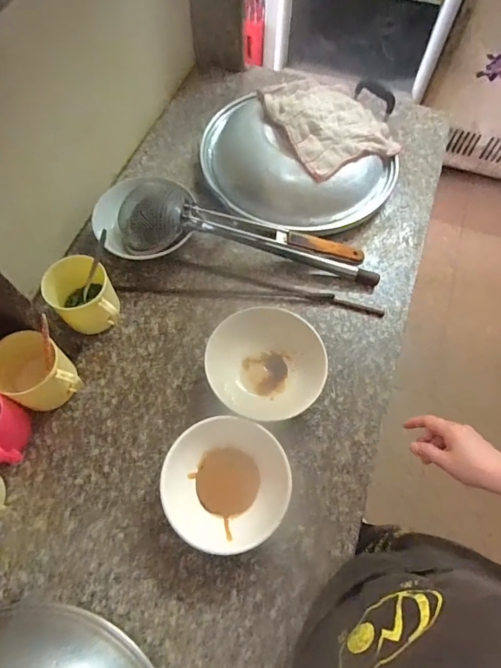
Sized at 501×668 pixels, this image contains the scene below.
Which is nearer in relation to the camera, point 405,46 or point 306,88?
point 306,88

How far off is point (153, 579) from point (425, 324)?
1.441 meters

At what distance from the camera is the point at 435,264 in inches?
67.18

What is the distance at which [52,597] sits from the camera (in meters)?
0.540

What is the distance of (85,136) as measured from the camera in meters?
0.909

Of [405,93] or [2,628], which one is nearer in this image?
[2,628]

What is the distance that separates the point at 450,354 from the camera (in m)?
1.657

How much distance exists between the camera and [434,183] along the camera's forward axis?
2.926ft

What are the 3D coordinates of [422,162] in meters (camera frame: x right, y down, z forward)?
(0.377, -0.374, 0.912)

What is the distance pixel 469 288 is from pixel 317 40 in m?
1.217

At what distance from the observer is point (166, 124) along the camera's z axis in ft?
3.264

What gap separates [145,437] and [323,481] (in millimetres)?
280

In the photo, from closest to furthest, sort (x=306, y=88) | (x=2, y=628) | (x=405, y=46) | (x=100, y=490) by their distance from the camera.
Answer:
(x=2, y=628) → (x=100, y=490) → (x=306, y=88) → (x=405, y=46)

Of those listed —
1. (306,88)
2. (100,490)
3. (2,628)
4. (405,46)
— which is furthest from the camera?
(405,46)

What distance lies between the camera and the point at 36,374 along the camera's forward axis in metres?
0.656

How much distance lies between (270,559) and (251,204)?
641 millimetres

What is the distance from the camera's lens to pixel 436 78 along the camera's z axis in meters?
1.683

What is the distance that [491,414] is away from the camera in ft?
5.310

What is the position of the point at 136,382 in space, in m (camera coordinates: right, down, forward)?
(-0.188, 0.081, 0.682)

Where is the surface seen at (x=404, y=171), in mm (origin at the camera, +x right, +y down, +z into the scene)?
(329, -349, 894)

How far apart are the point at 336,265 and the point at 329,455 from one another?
34.2cm

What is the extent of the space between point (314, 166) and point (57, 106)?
540 millimetres

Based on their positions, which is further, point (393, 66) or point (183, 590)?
point (393, 66)
